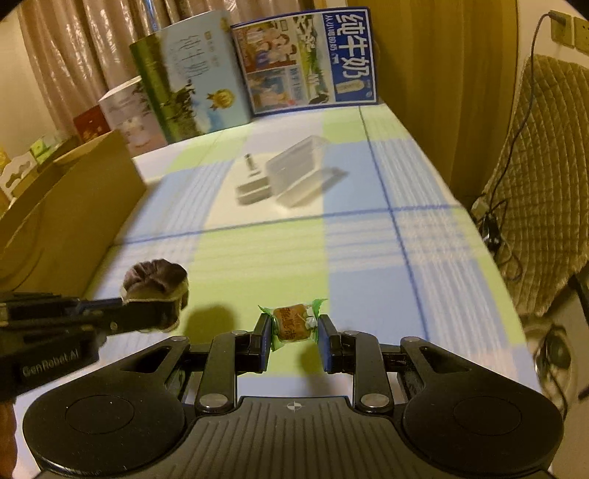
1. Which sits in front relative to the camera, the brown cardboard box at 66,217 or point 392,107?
brown cardboard box at 66,217
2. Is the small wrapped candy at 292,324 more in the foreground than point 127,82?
yes
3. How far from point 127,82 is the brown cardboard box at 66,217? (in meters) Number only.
0.427
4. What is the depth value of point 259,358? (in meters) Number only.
0.092
